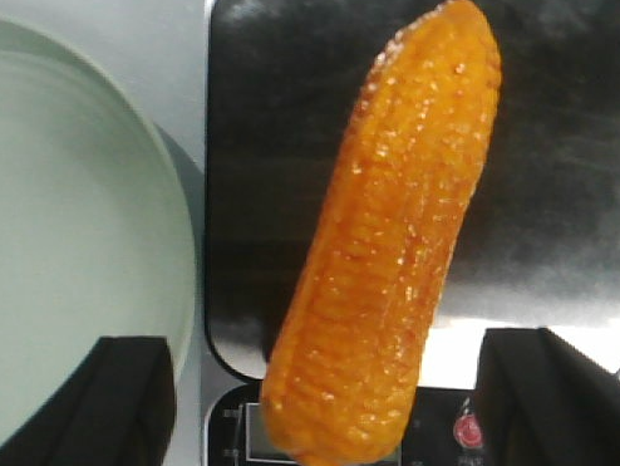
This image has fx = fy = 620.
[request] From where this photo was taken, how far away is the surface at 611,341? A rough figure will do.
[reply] 19 centimeters
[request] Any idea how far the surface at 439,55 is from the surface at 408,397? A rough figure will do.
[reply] 9 centimeters
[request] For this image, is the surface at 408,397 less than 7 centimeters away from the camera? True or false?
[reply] false
